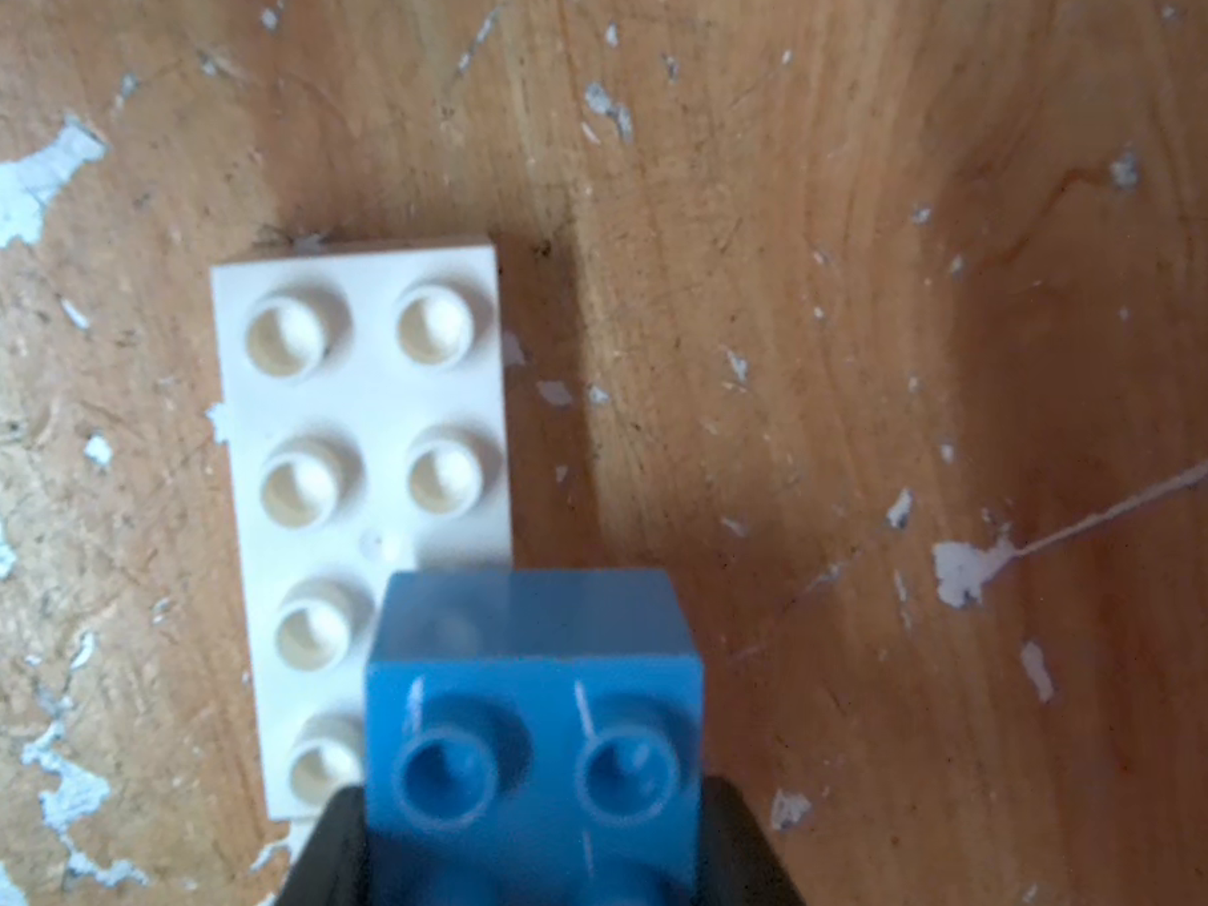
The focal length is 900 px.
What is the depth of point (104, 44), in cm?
11.8
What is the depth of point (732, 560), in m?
0.136
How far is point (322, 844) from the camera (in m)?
0.083
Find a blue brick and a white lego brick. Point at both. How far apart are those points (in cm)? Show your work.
Blue brick: at (530, 671), depth ≈ 8.3 cm
White lego brick: at (353, 338), depth ≈ 10.4 cm
Gap in the image plane ≈ 3.5 cm
Depth gap = 10.4 - 8.3 = 2.1 cm
Total distance = √(gap in the image plane² + depth gap²) = √(3.5² + 2.1²) = 4.1 cm
